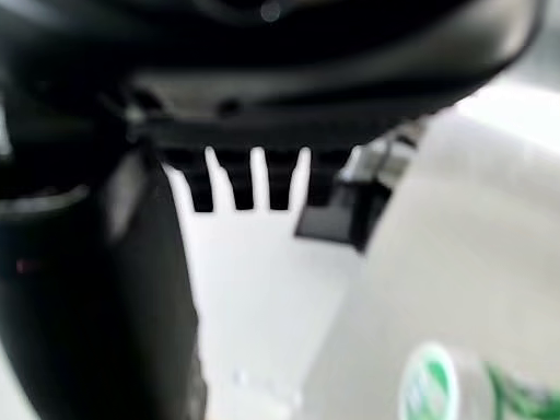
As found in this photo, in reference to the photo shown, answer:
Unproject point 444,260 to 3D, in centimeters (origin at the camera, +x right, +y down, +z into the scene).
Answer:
(21.3, 6.6, 43.1)

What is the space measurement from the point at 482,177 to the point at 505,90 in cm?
9.7

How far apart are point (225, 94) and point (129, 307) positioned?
0.04m

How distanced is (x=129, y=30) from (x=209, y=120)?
0.02 m

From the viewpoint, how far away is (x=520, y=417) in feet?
0.47

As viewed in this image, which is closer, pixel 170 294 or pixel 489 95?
pixel 170 294

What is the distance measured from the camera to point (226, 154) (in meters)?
0.11

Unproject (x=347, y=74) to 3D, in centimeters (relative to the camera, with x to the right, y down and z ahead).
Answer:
(1.1, -2.2, 5.5)

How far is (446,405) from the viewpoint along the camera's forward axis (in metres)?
0.15

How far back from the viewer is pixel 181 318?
0.08m

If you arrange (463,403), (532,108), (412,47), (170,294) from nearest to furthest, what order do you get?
(412,47) → (170,294) → (463,403) → (532,108)

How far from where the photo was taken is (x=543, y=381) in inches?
8.68

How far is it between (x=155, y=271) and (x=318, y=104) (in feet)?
0.16

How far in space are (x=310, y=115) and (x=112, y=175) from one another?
3.8cm

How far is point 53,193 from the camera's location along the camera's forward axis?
6.0cm

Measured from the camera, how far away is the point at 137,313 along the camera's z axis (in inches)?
2.67

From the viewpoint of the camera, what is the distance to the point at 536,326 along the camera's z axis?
0.781 feet

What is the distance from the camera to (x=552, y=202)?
248 mm

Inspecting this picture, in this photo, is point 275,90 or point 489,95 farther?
point 489,95

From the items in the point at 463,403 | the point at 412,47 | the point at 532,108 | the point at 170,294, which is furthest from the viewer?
the point at 532,108

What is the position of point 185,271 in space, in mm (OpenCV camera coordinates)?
(-24, 16, 83)

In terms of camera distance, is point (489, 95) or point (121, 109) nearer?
point (121, 109)
